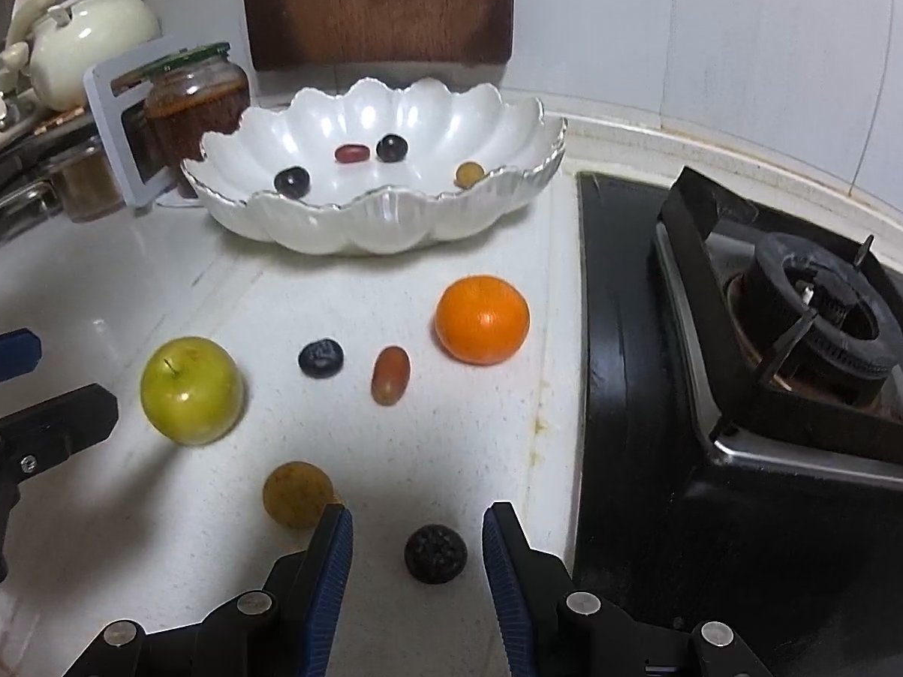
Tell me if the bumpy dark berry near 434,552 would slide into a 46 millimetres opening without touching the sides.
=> Yes.
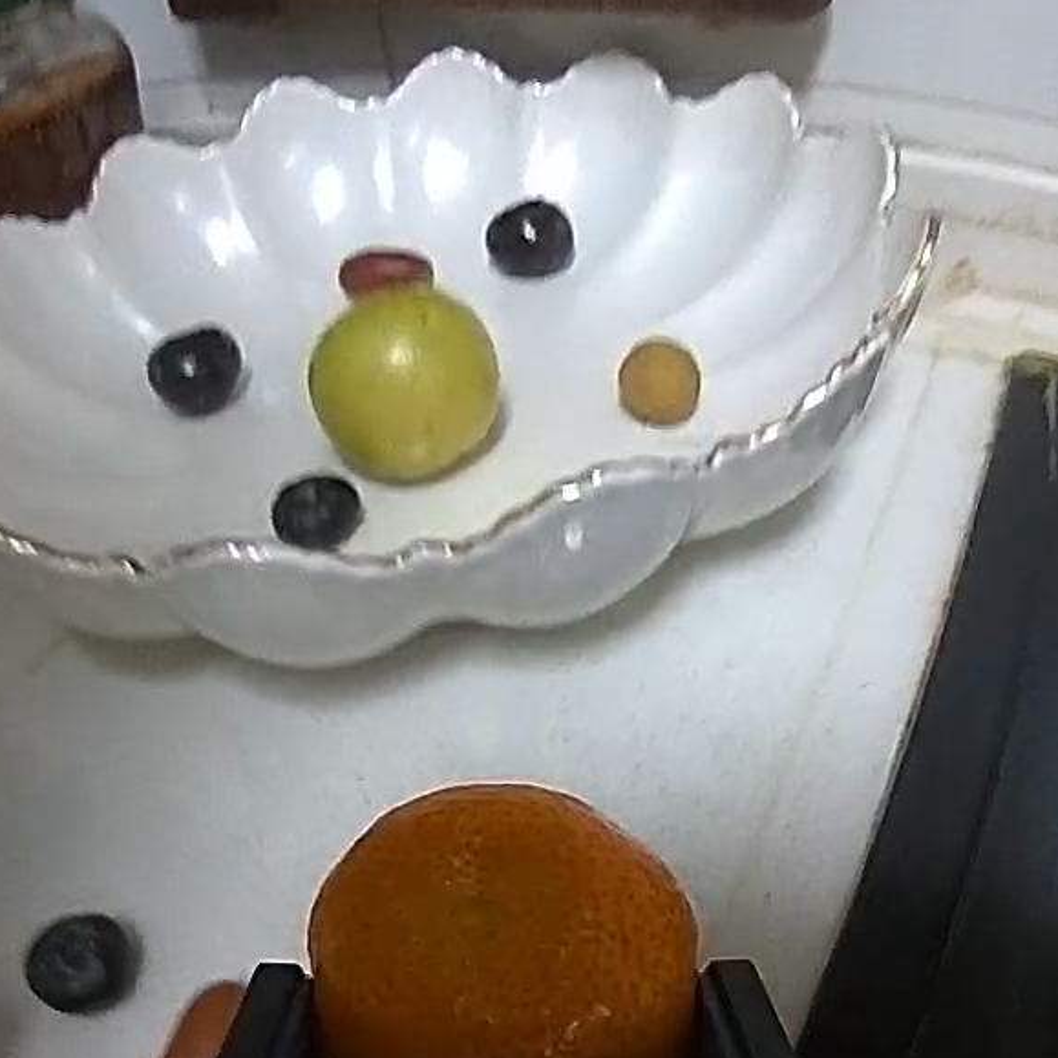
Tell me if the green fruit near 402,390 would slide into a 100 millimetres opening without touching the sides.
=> Yes.
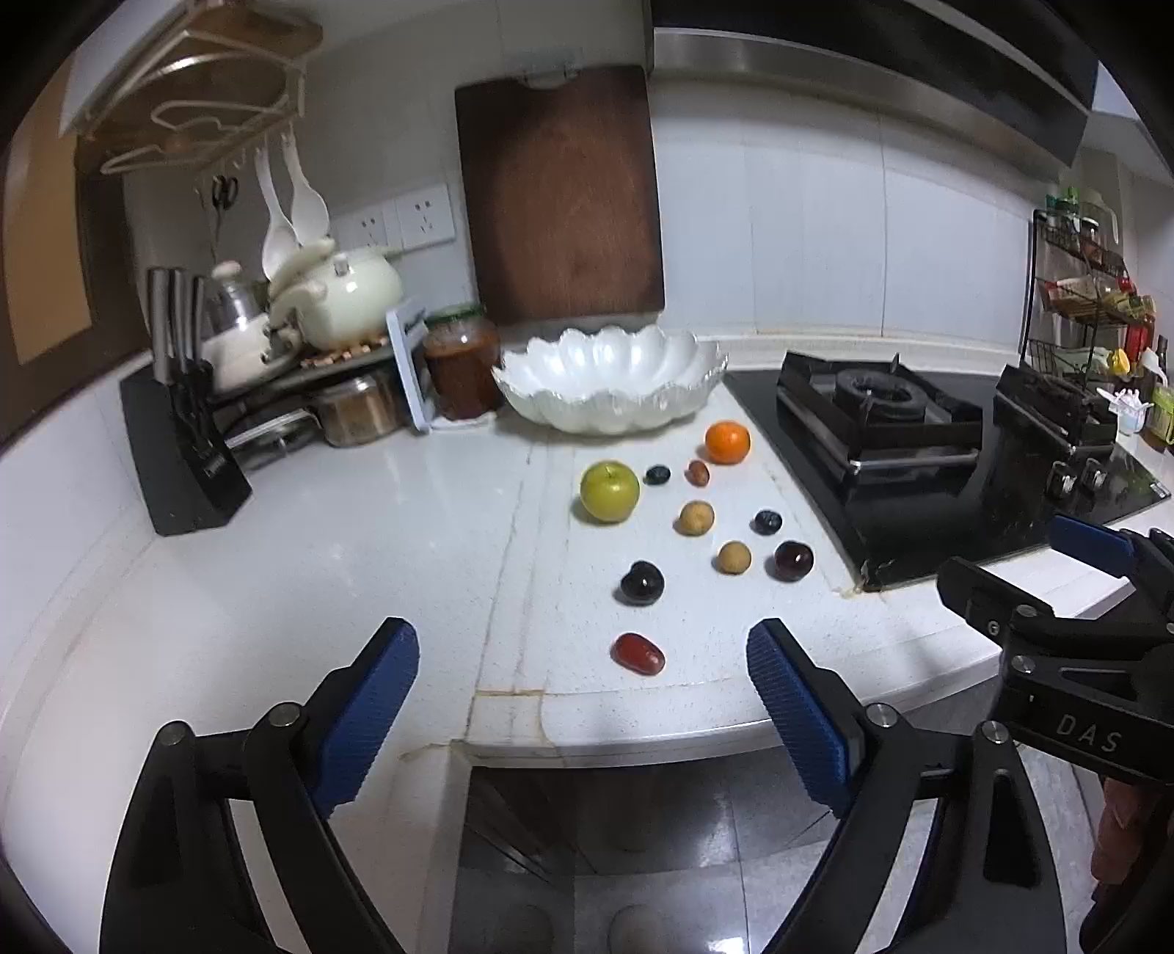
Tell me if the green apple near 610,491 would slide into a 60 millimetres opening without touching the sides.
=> Yes.
